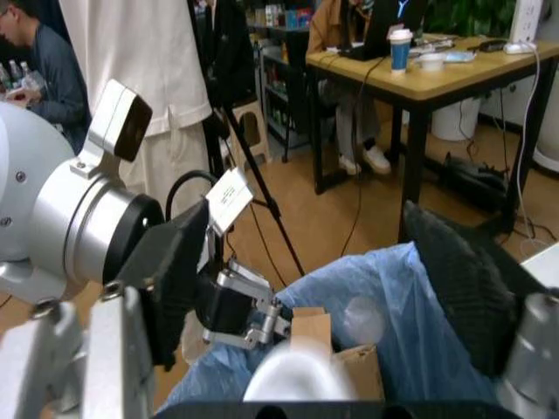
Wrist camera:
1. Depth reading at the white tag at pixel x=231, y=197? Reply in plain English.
Along the camera's viewing axis, the white tag at pixel x=231, y=197 is 0.23 meters out.
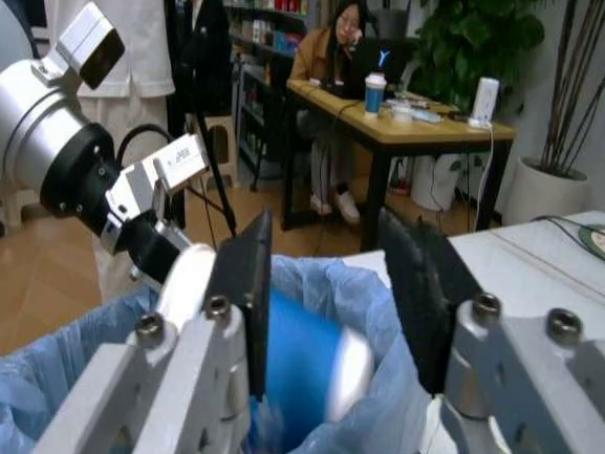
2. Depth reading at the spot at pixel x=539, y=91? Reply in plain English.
Along the camera's viewing axis, the spot at pixel x=539, y=91 is 2.55 meters out.
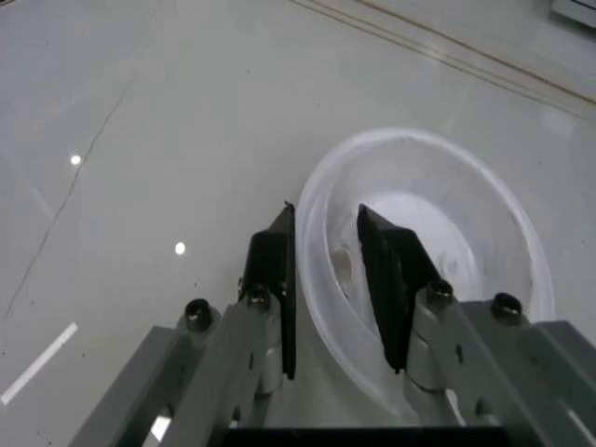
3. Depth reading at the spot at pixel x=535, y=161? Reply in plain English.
Along the camera's viewing axis, the spot at pixel x=535, y=161 is 0.17 meters out.
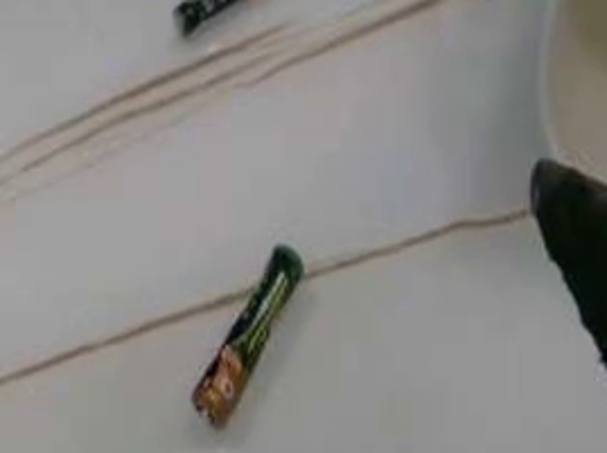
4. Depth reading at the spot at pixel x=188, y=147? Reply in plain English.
Along the camera's viewing axis, the spot at pixel x=188, y=147 is 0.25 meters out.
